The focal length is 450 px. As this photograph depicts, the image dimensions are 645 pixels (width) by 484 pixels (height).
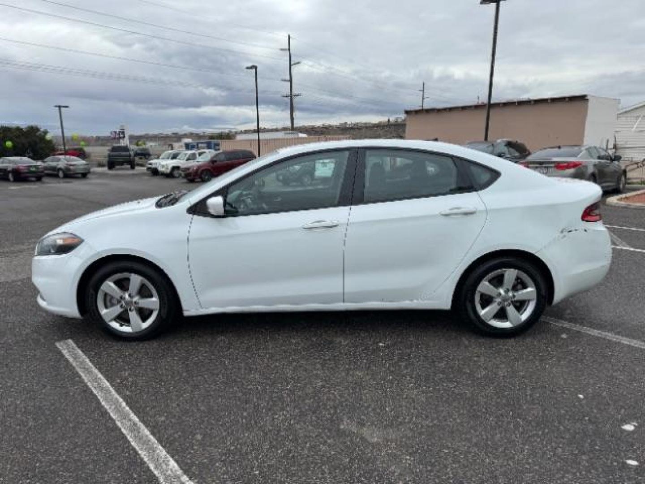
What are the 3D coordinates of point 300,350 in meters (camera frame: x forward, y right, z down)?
(3.52, -0.17, 0.84)

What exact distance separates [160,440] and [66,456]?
464 millimetres

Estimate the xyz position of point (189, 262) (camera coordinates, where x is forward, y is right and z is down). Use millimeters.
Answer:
(3451, -1015, 155)

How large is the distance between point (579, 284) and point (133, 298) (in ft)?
11.6

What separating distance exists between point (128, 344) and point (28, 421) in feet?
3.32

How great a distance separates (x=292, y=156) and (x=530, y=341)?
2390 mm

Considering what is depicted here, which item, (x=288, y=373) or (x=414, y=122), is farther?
(x=414, y=122)

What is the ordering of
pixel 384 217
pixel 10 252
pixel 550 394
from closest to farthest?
1. pixel 550 394
2. pixel 384 217
3. pixel 10 252

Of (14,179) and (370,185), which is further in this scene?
(14,179)

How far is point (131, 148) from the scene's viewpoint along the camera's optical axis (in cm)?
5144

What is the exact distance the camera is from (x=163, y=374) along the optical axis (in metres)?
3.19

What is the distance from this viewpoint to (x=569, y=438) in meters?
2.47

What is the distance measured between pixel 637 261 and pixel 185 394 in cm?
571

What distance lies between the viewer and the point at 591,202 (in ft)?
11.7

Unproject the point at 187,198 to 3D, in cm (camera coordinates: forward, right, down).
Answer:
(360, -107, -34)

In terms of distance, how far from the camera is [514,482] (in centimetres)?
216

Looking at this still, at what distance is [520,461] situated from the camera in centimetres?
230

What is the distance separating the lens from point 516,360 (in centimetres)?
330

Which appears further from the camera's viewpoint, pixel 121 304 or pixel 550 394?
pixel 121 304

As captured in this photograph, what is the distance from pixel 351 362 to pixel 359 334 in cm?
47

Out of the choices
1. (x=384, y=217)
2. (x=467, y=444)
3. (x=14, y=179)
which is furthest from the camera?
(x=14, y=179)

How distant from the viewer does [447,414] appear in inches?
106

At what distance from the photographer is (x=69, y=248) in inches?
139
